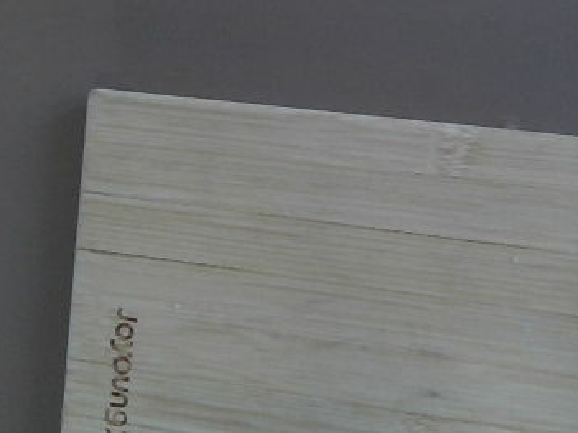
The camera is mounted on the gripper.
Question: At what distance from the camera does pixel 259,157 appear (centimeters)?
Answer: 29.4cm from the camera.

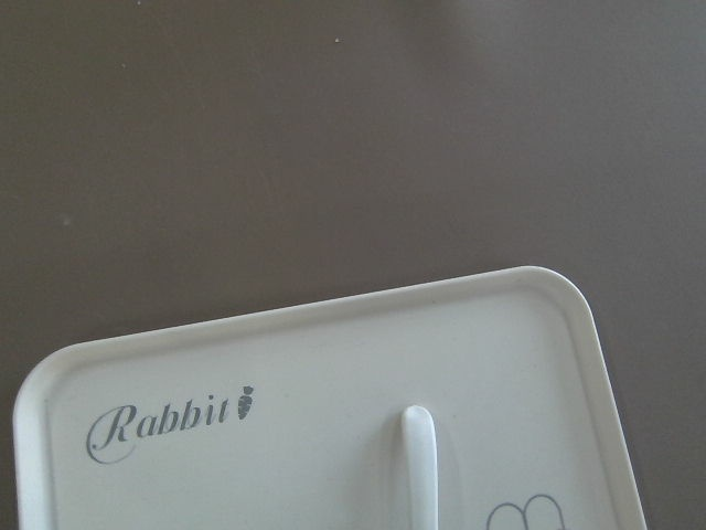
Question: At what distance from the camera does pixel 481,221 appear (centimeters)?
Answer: 30.3cm from the camera.

